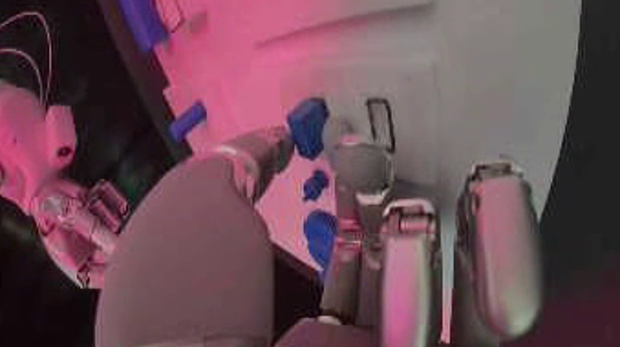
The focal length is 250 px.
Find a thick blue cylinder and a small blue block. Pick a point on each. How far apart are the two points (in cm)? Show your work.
Thick blue cylinder: at (141, 15), depth: about 18.8 cm
Small blue block: at (308, 126), depth: about 12.4 cm
Offset in the image plane: about 19.7 cm
Depth offset = 18.8 - 12.4 = 6.4 cm
Straight-line distance = sqrt(offset in the image plane^2 + depth offset^2) = sqrt(19.7^2 + 6.4^2) = 20.7 cm
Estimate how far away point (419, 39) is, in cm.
8.8
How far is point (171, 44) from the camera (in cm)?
22.5
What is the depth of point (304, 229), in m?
0.225
